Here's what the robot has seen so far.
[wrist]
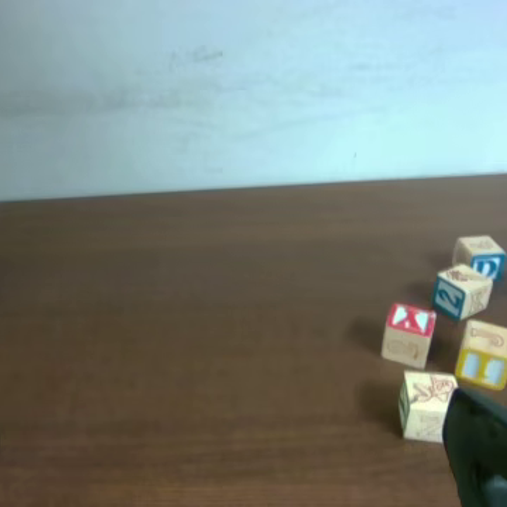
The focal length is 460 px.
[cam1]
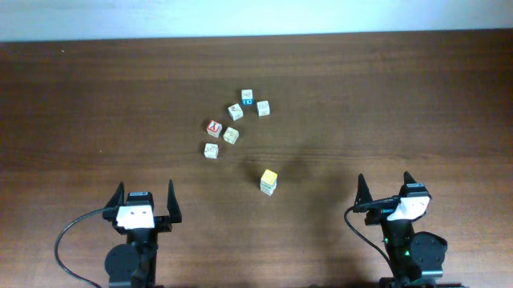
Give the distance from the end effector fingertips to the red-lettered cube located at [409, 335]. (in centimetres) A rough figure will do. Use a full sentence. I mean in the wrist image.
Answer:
The distance from the fingertips to the red-lettered cube located at [409, 335] is 27 centimeters.
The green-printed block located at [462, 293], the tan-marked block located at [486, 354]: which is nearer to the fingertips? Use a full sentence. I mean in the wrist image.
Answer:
From the fingertips, the nearer of the green-printed block located at [462, 293] and the tan-marked block located at [486, 354] is the tan-marked block.
